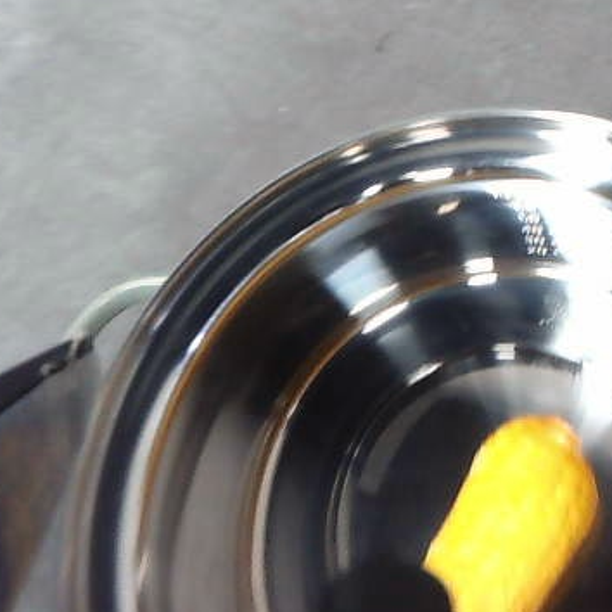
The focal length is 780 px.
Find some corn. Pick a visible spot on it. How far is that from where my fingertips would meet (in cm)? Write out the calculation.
Where the fingertips would meet: at (374, 355), depth ≈ 13.4 cm
Corn: at (514, 519), depth ≈ 24.3 cm
Forward = object depth - fingertip depth = 24.3 - 13.4 = 10.9 cm
Right of the fingertips ≈ 4.3 cm
Down from the fingertips ≈ 7.2 cm
Straight-line distance = √(forward² + right² + down²) = √(10.9² + 4.3² + 7.2²) = 13.8 cm
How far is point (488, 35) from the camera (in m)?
0.45
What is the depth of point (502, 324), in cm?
31.4
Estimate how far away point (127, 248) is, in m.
0.46
